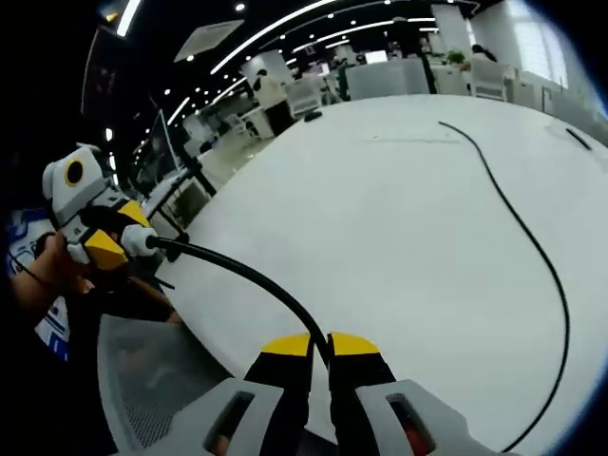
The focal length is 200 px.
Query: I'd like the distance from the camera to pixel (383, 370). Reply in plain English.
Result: The depth of pixel (383, 370) is 2.5 inches.
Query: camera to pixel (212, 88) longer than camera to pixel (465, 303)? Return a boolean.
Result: true
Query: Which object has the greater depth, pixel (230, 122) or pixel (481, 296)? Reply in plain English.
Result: In terms of distance to the camera, between pixel (230, 122) and pixel (481, 296) the larger belongs to pixel (230, 122).
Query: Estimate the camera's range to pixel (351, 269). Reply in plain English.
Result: Pixel (351, 269) appears at a camera distance of 9.9 inches.
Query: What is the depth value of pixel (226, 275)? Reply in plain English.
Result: Pixel (226, 275) appears at a camera distance of 13.4 inches.
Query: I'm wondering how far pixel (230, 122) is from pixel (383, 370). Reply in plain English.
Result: The straight-line distance between pixel (383, 370) and pixel (230, 122) is 209.0 inches.
